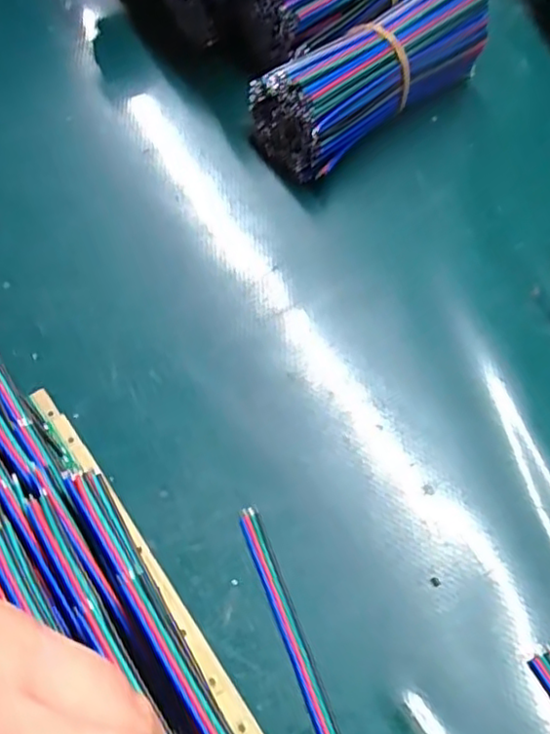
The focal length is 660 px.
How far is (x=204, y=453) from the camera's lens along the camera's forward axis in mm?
222

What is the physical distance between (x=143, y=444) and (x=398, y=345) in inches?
3.85

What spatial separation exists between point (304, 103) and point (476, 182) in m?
0.084

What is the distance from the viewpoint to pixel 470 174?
0.924 ft

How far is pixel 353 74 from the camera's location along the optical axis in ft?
0.836

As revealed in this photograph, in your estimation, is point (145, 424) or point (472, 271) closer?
point (145, 424)

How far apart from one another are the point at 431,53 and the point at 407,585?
0.684 feet

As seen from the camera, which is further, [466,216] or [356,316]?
[466,216]

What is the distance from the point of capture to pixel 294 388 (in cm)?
23.2

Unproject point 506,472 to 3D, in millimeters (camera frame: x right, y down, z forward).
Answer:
(78, 36, 219)

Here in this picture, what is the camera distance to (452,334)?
0.242 meters

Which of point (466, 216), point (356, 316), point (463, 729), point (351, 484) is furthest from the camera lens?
point (466, 216)

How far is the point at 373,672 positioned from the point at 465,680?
0.090ft

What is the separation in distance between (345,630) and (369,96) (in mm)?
196

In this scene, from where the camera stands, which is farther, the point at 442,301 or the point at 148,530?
the point at 442,301

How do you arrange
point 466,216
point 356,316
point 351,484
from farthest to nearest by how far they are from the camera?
1. point 466,216
2. point 356,316
3. point 351,484

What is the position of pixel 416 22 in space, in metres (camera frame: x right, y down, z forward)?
(0.057, -0.137, 0.267)

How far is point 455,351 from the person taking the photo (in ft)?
0.782

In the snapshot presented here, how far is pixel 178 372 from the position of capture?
237mm

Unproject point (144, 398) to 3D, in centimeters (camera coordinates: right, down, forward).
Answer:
(-4.6, 1.1, 23.1)

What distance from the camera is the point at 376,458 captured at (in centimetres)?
22.1

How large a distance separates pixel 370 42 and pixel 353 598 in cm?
20.7

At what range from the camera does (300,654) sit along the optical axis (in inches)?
7.63
